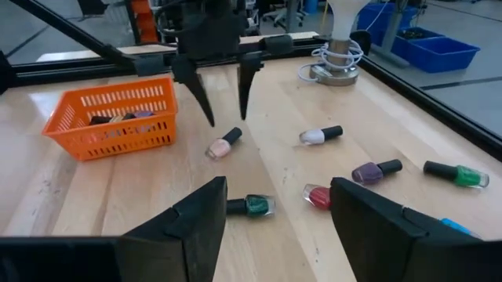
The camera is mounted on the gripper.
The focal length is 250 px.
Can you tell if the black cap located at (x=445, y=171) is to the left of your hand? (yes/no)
No.
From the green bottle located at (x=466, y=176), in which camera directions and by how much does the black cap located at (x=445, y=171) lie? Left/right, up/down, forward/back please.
Left by 18 millimetres / up by 4 millimetres / forward by 9 millimetres.
